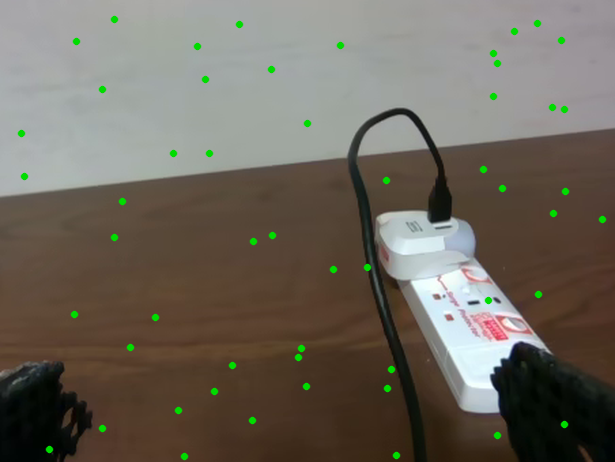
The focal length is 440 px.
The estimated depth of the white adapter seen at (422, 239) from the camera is 339 mm.
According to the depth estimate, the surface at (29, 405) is 79 mm from the camera.
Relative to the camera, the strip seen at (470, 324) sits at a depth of 303 mm.
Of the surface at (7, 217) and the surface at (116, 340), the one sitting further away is the surface at (7, 217).
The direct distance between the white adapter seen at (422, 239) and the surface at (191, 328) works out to 193 mm.
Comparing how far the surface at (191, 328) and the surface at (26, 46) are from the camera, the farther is the surface at (26, 46).
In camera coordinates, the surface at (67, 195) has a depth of 579 mm.
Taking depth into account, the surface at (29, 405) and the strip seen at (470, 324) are 277 mm apart.
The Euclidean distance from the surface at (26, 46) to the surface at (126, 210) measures 228 mm.
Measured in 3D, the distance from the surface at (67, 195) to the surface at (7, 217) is 79 mm.
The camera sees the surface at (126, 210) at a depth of 529 mm.
